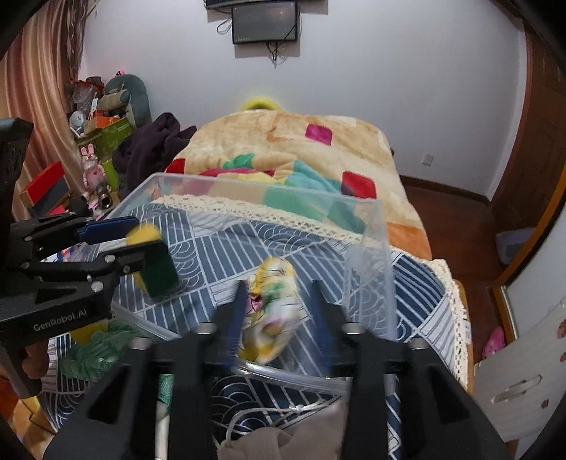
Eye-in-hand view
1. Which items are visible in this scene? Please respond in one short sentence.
A clear plastic container, striped fabric, a colourful blanket, a dark garment, a curtain, a wall-mounted screen and black gripper parts are visible.
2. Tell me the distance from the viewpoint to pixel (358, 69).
100.3 centimetres
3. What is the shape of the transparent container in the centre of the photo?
Rectangular, with an open top
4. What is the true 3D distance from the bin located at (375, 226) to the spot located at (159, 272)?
19.2 centimetres
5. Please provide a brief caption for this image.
Clear container on striped fabric in a cluttered room
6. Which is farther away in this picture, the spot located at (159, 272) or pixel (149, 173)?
pixel (149, 173)
